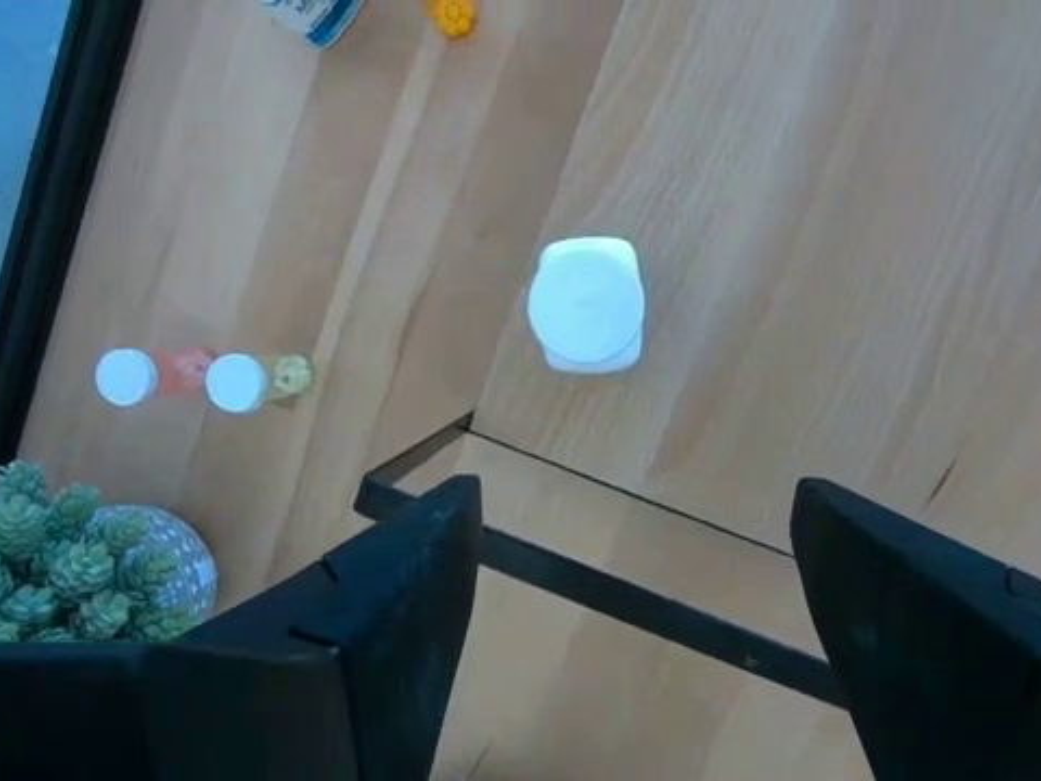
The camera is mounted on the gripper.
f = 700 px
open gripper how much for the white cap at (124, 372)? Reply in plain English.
Side to side, the width of the white cap at (124, 372) is about 29 millimetres.
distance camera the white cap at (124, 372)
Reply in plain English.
From where the picture was taken, the white cap at (124, 372) is about 327 millimetres away.
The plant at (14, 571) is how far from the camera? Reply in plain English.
The depth of the plant at (14, 571) is 296 millimetres.
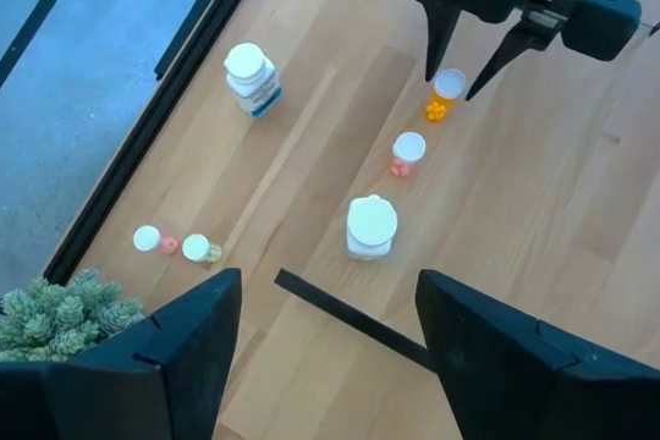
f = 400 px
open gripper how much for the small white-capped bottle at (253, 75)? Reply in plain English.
Side to side, the width of the small white-capped bottle at (253, 75) is about 51 millimetres.
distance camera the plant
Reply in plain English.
From where the picture was taken, the plant is about 334 millimetres away.
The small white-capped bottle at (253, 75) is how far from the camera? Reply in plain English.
The depth of the small white-capped bottle at (253, 75) is 407 millimetres.
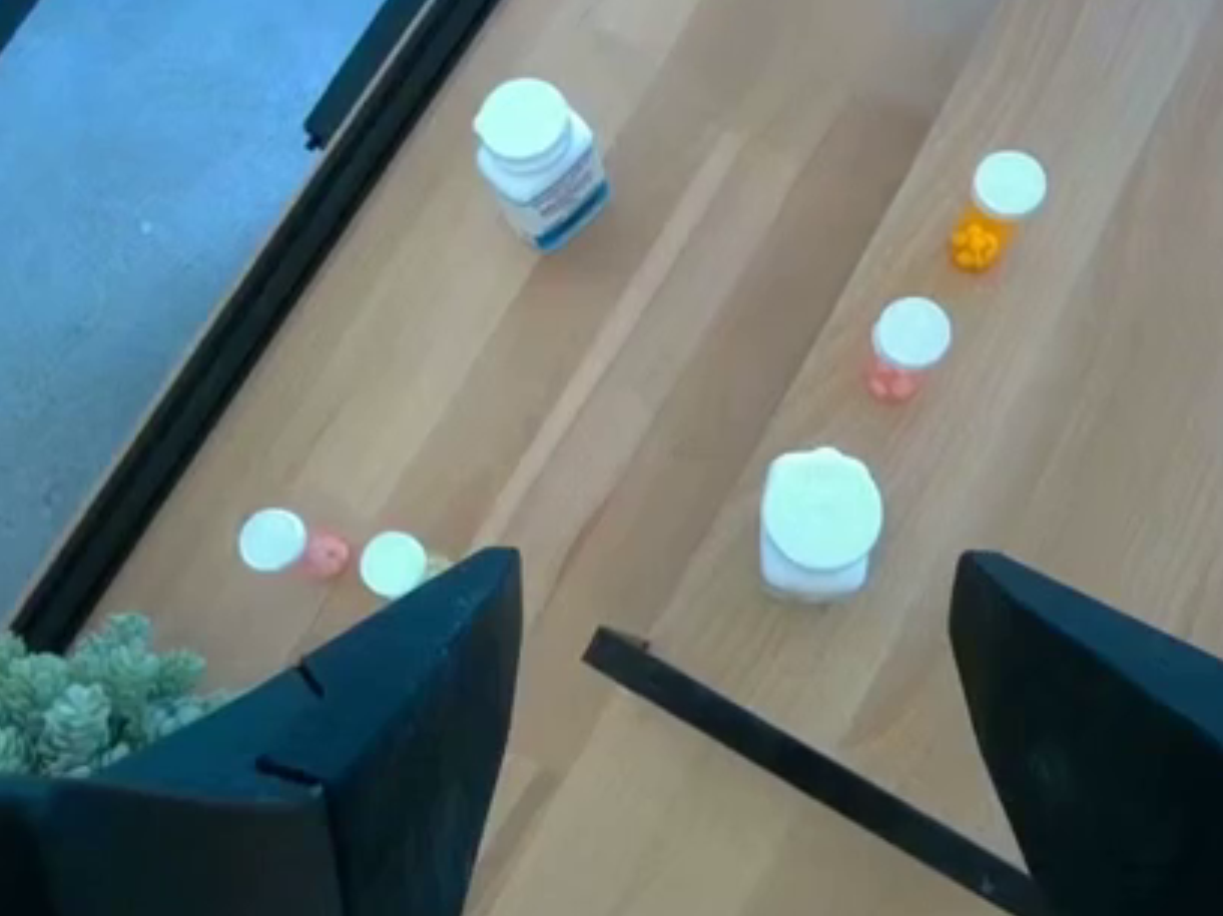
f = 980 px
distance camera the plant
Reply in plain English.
From where the picture was taken, the plant is about 340 millimetres away.
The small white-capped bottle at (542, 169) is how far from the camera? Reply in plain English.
The depth of the small white-capped bottle at (542, 169) is 431 millimetres.
